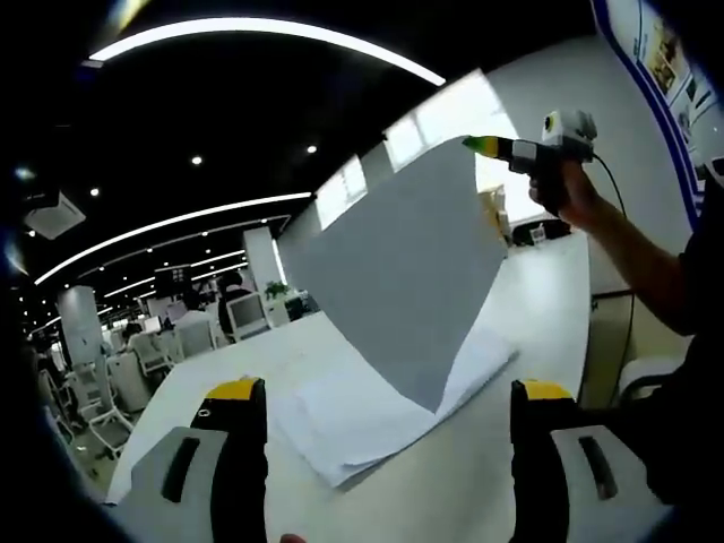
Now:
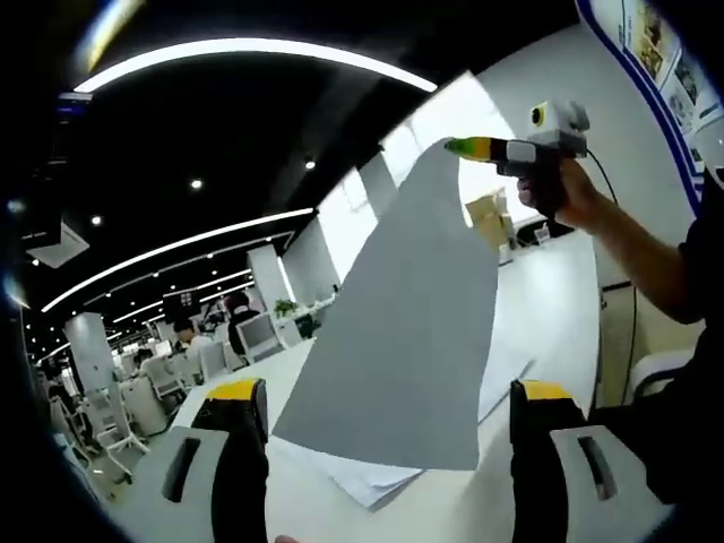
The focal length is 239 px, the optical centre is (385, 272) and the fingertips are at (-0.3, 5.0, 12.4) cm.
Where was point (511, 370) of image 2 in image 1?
[495, 363]
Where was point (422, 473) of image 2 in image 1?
[397, 454]
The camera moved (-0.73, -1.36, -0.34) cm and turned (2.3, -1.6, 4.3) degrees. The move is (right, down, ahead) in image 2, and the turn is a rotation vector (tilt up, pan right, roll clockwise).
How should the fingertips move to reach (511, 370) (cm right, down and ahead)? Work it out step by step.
Same point in image 1: (495, 363)
Lens distortion: too large to triangulate
Estimated depth: about 29.3 cm
Right of the camera: about 18.6 cm
Down from the camera: about 14.4 cm
Offset = (right, down, depth) - fingertips = (18.6, 14.4, 29.3) - (-0.3, 5.0, 12.4) = (18.9, 9.4, 16.9) cm
Between the fingers? no
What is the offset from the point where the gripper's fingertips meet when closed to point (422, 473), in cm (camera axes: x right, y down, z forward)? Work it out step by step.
Same point in image 1: (397, 454)
Lens distortion: too large to triangulate
Estimated depth: about 17.7 cm
Right of the camera: about 3.8 cm
Down from the camera: about 20.6 cm
Offset = (right, down, depth) - fingertips = (3.8, 20.6, 17.7) - (-0.3, 5.0, 12.4) = (4.1, 15.6, 5.3) cm
Between the fingers? no
